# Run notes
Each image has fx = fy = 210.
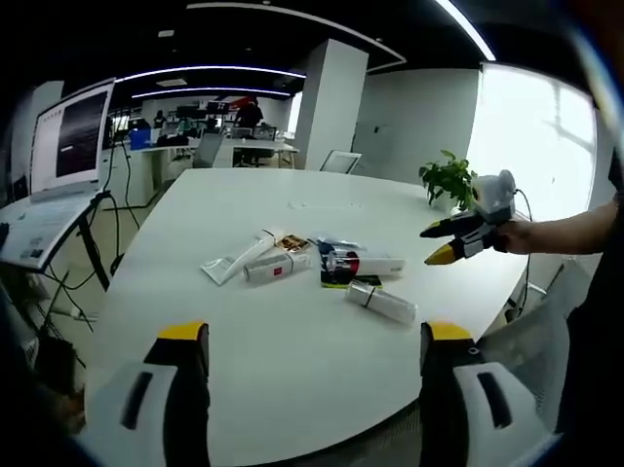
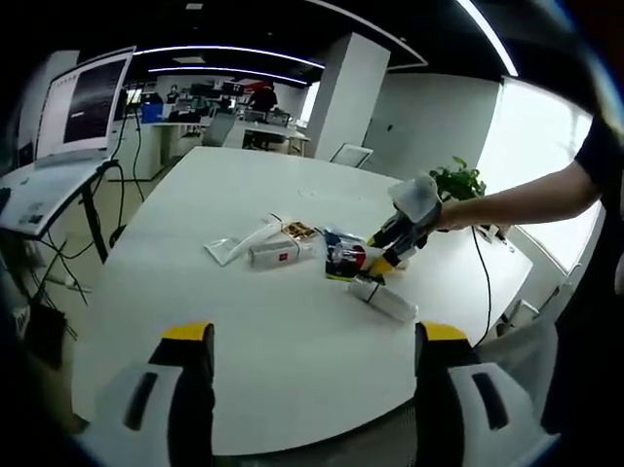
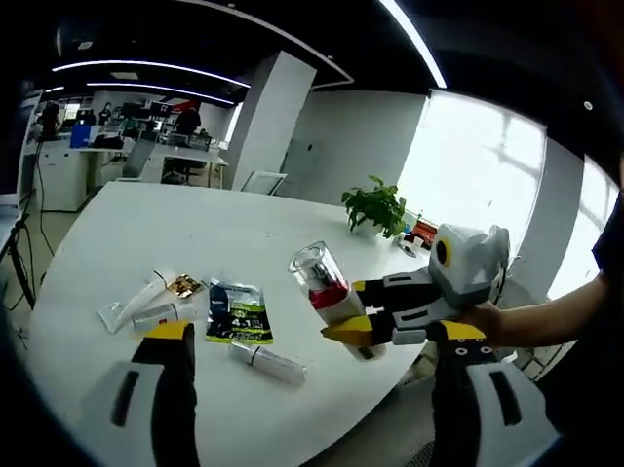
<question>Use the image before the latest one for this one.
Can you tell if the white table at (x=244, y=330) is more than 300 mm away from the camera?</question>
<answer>No</answer>
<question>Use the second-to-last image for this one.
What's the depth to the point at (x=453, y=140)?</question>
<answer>It's 2165 mm away.</answer>
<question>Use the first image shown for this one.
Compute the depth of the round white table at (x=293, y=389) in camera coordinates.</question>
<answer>About 181 mm.</answer>
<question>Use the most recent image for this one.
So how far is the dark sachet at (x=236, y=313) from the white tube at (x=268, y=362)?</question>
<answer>It comes to 128 mm.</answer>
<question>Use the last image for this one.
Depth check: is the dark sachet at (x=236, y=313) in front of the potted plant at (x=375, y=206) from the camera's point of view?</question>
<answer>Yes</answer>
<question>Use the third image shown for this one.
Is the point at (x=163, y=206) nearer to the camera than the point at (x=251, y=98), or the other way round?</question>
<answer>That's the point at (x=163, y=206).</answer>
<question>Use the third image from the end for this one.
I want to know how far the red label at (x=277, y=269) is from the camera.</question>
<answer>Its depth is about 343 mm.</answer>
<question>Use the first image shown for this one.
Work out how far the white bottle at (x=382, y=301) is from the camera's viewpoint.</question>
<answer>Approximately 302 mm.</answer>
